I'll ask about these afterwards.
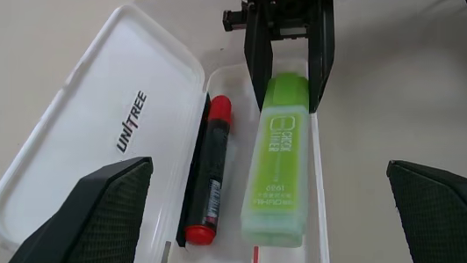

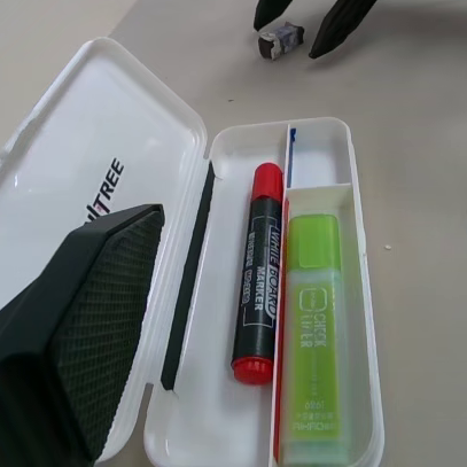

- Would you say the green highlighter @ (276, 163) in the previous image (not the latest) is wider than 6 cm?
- No.
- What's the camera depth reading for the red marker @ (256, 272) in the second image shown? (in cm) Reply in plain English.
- Roughly 21.7 cm.
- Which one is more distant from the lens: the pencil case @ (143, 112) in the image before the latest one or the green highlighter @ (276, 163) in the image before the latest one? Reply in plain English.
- That would be the pencil case.
